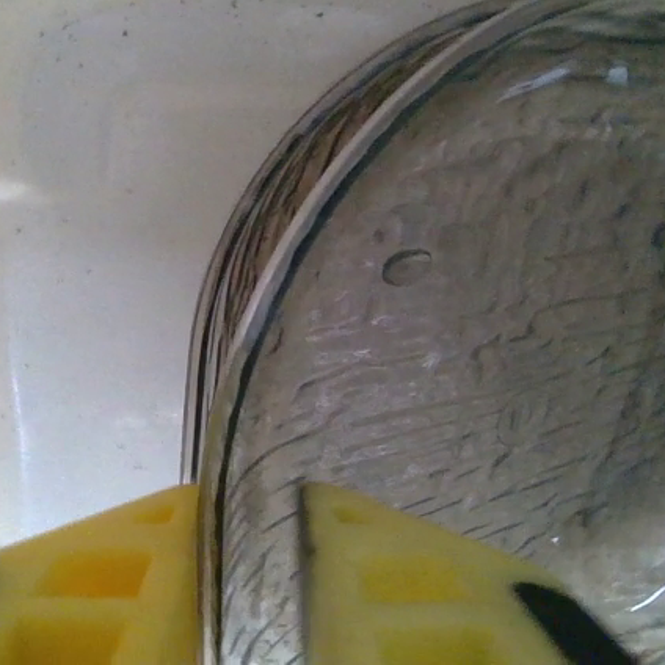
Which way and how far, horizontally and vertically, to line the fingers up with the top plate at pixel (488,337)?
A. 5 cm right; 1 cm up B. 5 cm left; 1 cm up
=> A.
